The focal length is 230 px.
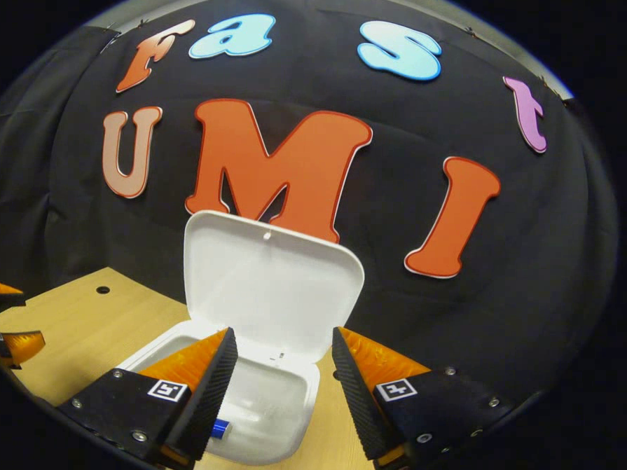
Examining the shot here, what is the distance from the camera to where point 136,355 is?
0.543 ft

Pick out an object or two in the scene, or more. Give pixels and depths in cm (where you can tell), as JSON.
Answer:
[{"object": "open bin", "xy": [260, 426]}, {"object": "raised lid", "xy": [270, 285], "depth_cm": 21.4}]

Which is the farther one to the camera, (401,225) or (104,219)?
(104,219)

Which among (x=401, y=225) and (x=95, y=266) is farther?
(x=95, y=266)

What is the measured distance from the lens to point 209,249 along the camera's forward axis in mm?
214

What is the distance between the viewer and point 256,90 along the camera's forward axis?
13.80 inches

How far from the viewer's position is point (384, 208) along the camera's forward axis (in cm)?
41.3

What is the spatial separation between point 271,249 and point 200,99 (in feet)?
1.44

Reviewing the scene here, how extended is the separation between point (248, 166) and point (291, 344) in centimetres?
36.0

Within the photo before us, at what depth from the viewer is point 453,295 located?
1.510ft

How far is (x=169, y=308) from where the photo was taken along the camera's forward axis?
0.56 m

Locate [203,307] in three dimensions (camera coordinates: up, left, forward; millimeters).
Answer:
(-105, 136, 245)

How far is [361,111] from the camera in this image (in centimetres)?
35.0

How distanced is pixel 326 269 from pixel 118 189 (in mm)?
678

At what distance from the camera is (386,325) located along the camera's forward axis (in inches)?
20.43

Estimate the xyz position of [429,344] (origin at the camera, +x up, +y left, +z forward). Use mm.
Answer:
(-359, -354, 522)

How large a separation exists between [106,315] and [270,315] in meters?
0.59

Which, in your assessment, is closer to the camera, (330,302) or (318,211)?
(330,302)
